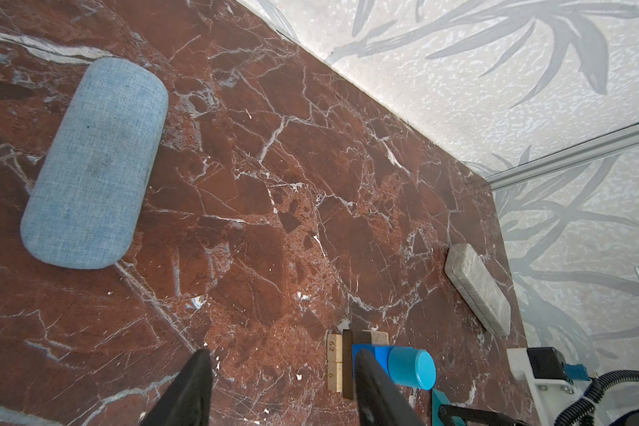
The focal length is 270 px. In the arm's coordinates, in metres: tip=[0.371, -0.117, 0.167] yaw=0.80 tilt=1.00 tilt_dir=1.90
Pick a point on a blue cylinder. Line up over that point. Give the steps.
Blue cylinder: at (412, 368)
Spot straight below the gripper: (169, 348)
Error right in the picture ≈ 0.184 m
Error up in the picture ≈ -0.018 m
Picture right, in the arm's axes = (cos(yaw), sin(yaw)) = (cos(0.80), sin(0.80)) = (0.697, 0.717)
Picture up, in the arm's axes = (-sin(yaw), cos(yaw)) = (-0.717, 0.697)
Move = error right × picture right + error up × picture up = 0.184 × (0.697, 0.717) + (-0.018) × (-0.717, 0.697) = (0.141, 0.119) m
Target = tip + move = (0.371, -0.117) + (0.141, 0.119) = (0.512, 0.002) m
Distance to move = √(0.141² + 0.119²) = 0.185 m
Lined up already (within 0.02 m)? 0.185 ≥ 0.02, so no
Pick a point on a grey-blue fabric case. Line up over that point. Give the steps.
Grey-blue fabric case: at (95, 163)
Spot straight below the gripper: (169, 348)
Error right in the picture ≈ -0.073 m
Error up in the picture ≈ 0.111 m
Picture right, in the arm's axes = (cos(yaw), sin(yaw)) = (cos(0.80), sin(0.80)) = (0.697, 0.717)
Picture up, in the arm's axes = (-sin(yaw), cos(yaw)) = (-0.717, 0.697)
Move = error right × picture right + error up × picture up = -0.073 × (0.697, 0.717) + 0.111 × (-0.717, 0.697) = (-0.130, 0.025) m
Target = tip + move = (0.371, -0.117) + (-0.130, 0.025) = (0.241, -0.092) m
Distance to move = √((-0.130)² + 0.025²) = 0.132 m
Lined up already (within 0.02 m)? 0.132 ≥ 0.02, so no
